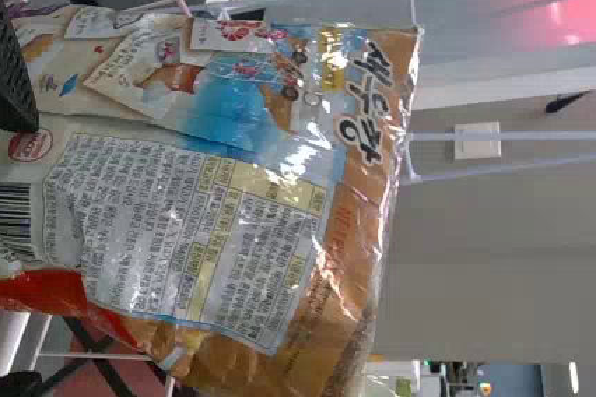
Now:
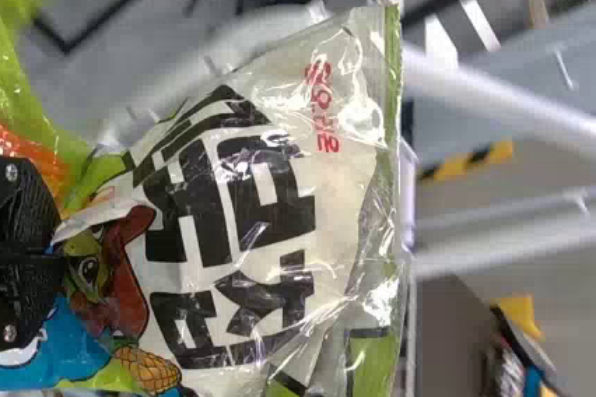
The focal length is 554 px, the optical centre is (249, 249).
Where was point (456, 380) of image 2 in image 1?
hidden
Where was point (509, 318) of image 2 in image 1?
hidden
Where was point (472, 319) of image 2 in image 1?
hidden
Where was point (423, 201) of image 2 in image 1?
hidden
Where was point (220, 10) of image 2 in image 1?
out of view
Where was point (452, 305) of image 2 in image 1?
hidden
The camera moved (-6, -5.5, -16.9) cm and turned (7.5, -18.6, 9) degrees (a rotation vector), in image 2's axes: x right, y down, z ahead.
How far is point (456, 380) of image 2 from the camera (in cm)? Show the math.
Same point in image 1: hidden, so can't triangulate
Depth: about 114.9 cm
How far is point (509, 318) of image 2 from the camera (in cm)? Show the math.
Same point in image 1: hidden, so can't triangulate
Depth: about 147.9 cm
